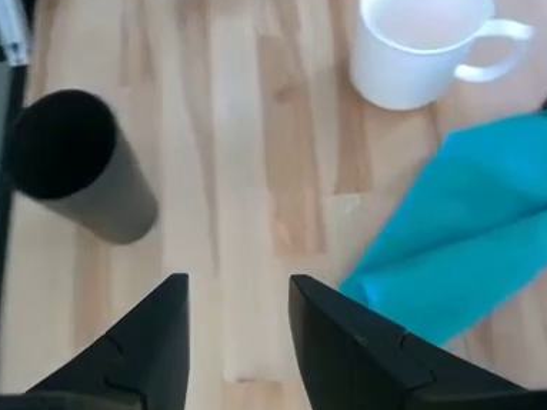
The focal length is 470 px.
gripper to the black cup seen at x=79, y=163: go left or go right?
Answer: Hmm, left.
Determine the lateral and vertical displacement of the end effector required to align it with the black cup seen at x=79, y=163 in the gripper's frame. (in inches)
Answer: The alignment correction needed for the black cup seen at x=79, y=163 in gripper coordinates is 4.2 in to the left and 1.2 in down.
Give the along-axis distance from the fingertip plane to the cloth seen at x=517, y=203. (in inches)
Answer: 9.0 in forward.
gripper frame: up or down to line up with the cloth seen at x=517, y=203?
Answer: To aim directly at the cloth seen at x=517, y=203, the end effector must shift, in its own frame, down.
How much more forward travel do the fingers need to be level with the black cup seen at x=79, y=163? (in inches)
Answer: About 9.6 in along the axis.
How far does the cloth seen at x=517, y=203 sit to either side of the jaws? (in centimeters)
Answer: 21.9 cm to the right to line up with the cloth seen at x=517, y=203.
